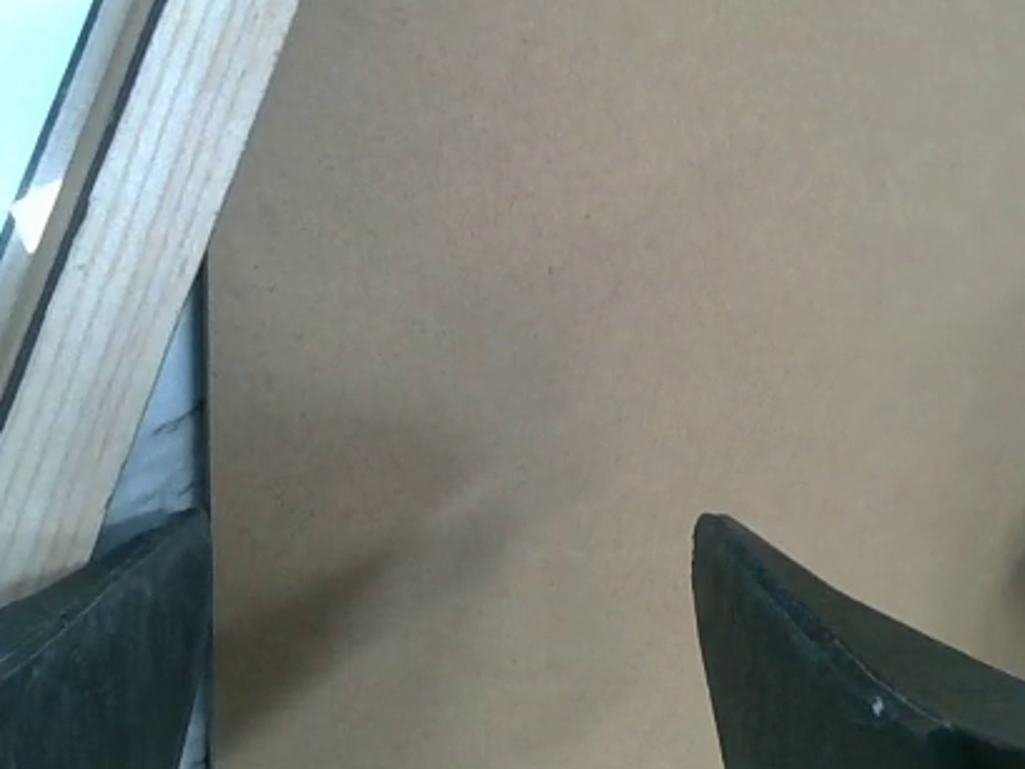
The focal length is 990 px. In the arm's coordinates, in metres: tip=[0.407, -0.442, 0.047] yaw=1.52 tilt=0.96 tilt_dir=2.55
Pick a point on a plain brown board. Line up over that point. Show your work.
Plain brown board: pixel (692, 174)
Spot straight below the gripper: (375, 512)
Error right in the image: about 0.074 m
Error up in the image: about 0.063 m
Image right, in the arm's axes = (cos(yaw), sin(yaw)) = (cos(1.52), sin(1.52)) = (0.051, 0.999)
Image up, in the arm's axes = (-sin(yaw), cos(yaw)) = (-0.999, 0.051)
Move = error right * image right + error up * image up = 0.074 * (0.051, 0.999) + 0.063 * (-0.999, 0.051) = (-0.059, 0.077) m
Goal = tip + move = (0.407, -0.442) + (-0.059, 0.077) = (0.348, -0.365) m
Length of the move = sqrt((-0.059)^2 + 0.077^2) = 0.097 m
Lined up before moving (within 0.02 m)? 0.097 >= 0.02, so no
